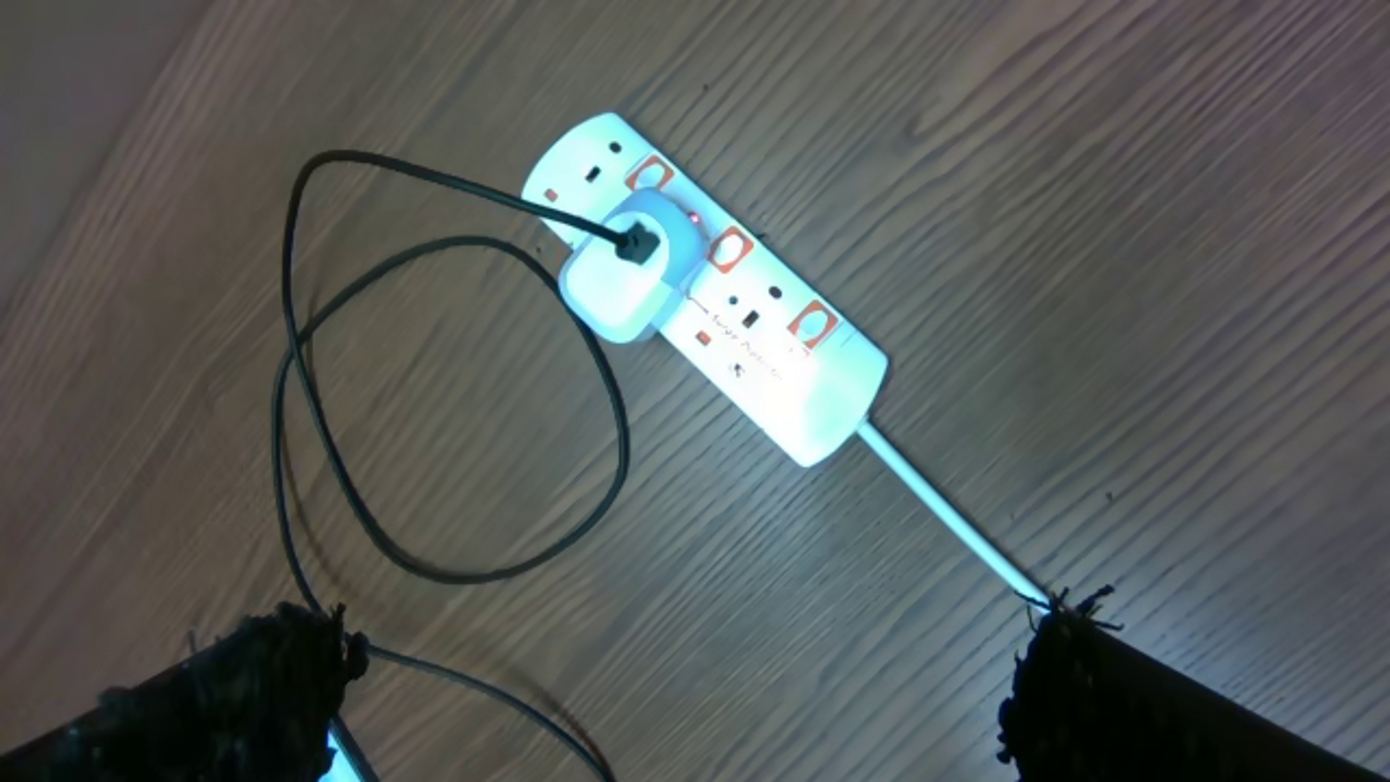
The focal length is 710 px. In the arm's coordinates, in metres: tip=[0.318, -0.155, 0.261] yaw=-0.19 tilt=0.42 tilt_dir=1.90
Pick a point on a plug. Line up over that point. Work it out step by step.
Plug: at (633, 242)
Spot straight below the gripper: (806, 429)
Error right in the picture ~ -0.070 m
Error up in the picture ~ 0.083 m
Picture right, in the arm's axes = (cos(yaw), sin(yaw)) = (cos(-0.19), sin(-0.19)) = (0.982, -0.189)
Picture up, in the arm's axes = (-sin(yaw), cos(yaw)) = (0.189, 0.982)
Move = error right * picture right + error up * picture up = -0.070 * (0.982, -0.189) + 0.083 * (0.189, 0.982) = (-0.053, 0.095) m
Goal = tip + move = (0.318, -0.155) + (-0.053, 0.095) = (0.265, -0.060) m
Length of the move = sqrt((-0.053)**2 + 0.095**2) = 0.109 m
Already lined up (within 0.02 m)? 0.109 >= 0.02, so no
